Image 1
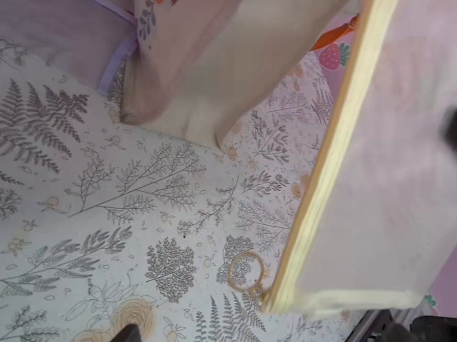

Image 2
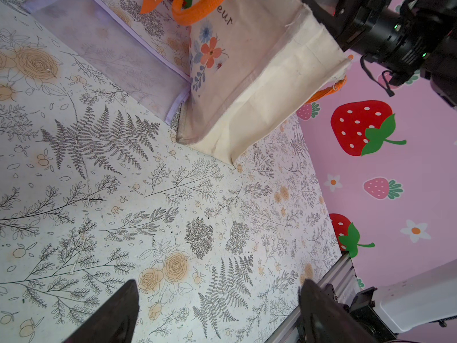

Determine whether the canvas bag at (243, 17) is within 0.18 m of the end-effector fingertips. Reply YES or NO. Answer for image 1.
NO.
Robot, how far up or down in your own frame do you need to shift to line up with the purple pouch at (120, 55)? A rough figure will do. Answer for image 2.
Up 0.11 m.
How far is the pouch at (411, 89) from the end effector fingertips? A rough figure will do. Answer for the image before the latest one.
0.11 m.
